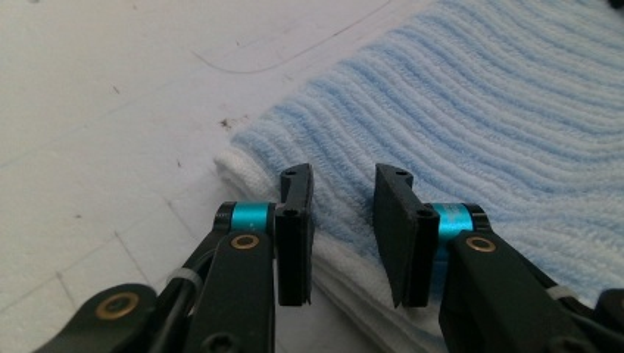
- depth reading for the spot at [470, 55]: 6.7 in.
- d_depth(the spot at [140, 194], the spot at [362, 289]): 1.4 in.
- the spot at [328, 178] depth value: 4.4 in.
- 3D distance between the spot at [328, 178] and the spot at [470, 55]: 4.7 in.
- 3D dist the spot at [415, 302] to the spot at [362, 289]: 0.6 in.
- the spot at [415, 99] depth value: 5.8 in.
